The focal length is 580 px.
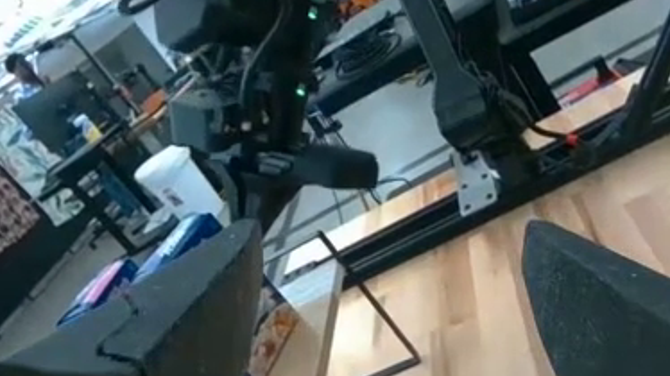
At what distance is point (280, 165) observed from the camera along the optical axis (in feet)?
1.378

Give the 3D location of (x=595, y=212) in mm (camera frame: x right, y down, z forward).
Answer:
(275, 25, 611)

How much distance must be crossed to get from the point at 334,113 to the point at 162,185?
11.092 feet

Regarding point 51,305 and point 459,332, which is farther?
point 51,305

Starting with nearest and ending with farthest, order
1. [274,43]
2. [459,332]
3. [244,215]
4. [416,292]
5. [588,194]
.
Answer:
[274,43] → [244,215] → [459,332] → [588,194] → [416,292]

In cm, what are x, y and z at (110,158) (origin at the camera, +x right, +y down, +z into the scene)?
(-178.5, -23.9, 461.4)

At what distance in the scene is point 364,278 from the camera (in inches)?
30.73

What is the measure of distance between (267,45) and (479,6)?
28.99 inches

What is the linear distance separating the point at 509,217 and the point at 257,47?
0.413 meters

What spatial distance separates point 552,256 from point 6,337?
5.783 meters

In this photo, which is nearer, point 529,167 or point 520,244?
point 520,244

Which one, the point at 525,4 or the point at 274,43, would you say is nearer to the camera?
the point at 274,43

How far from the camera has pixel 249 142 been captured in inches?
16.88

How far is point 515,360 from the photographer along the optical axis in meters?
0.526

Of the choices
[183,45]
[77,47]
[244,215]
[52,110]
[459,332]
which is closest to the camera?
[183,45]

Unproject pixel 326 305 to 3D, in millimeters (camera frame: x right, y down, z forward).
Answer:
(-7, 98, 496)

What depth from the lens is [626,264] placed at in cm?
8.6

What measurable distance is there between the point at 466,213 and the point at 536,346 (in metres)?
0.226

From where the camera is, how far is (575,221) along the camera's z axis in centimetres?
62.1

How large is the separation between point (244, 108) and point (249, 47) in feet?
0.160

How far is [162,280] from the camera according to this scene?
8.1 cm

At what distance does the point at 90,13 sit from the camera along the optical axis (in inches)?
193.18

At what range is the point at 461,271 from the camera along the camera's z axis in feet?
2.210
